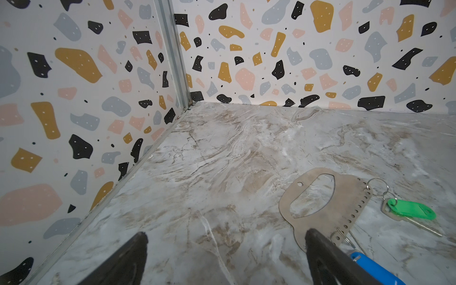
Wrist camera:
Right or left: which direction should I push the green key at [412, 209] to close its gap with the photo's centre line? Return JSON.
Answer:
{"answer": "left"}
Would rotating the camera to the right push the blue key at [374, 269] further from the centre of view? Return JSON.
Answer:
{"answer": "no"}
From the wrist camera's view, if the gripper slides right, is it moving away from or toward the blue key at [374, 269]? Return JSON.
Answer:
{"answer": "toward"}
